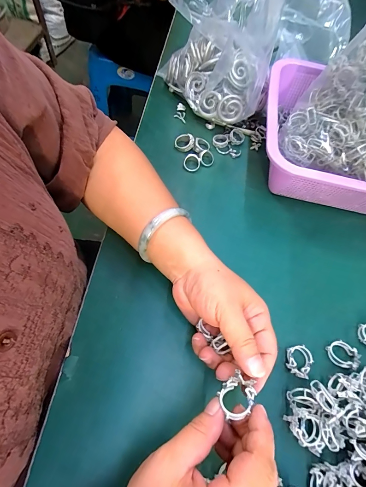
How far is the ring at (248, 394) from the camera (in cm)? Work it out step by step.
Edges: (236, 369), (236, 421)
True size ~ 3.9 cm
Apparent size = 421 - 369 = 52 px
Focal length ~ 270 px
Distance from the camera = focal length * true size / apparent size = 270 * 3.9 / 52 = 20.2 cm
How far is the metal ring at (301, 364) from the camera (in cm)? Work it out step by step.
Edges: (299, 345), (299, 378)
True size ~ 3.5 cm
Apparent size = 378 - 345 = 33 px
Distance from the camera = focal length * true size / apparent size = 270 * 3.5 / 33 = 28.6 cm
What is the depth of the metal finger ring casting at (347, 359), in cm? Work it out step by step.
Edges: (326, 346), (359, 365)
True size ~ 4.2 cm
Apparent size = sqrt((359 - 326)**2 + (365 - 346)**2) = 38 px
Distance from the camera = focal length * true size / apparent size = 270 * 4.2 / 38 = 29.8 cm
